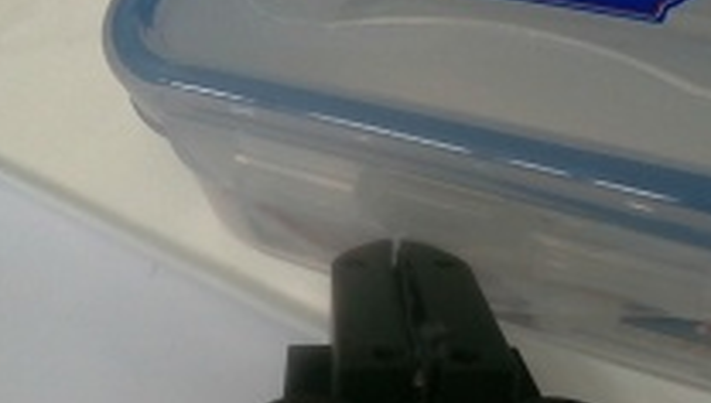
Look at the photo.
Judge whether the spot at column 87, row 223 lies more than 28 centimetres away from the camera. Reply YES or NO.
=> NO.
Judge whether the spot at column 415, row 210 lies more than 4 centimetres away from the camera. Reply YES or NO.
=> YES.
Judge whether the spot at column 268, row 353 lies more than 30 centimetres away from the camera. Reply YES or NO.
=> NO.
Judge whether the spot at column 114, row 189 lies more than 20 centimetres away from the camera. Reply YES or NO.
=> NO.
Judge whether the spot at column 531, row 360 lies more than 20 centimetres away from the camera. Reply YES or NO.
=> NO.
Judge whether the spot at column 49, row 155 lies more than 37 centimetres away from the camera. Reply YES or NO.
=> NO.
